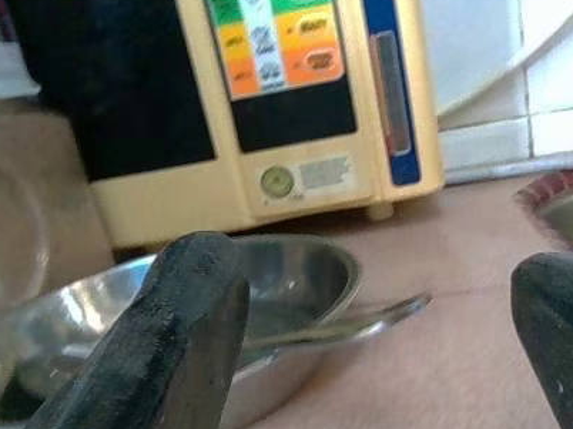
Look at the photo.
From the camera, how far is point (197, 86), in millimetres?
It's 344 millimetres away.
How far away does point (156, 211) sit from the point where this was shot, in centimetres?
36.7 centimetres.
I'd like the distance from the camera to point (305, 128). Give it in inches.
About 13.5 inches from the camera.
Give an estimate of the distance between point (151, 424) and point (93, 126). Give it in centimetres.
Around 32.3 centimetres, point to point.
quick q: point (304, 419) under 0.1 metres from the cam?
No
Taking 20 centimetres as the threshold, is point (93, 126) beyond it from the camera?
Yes
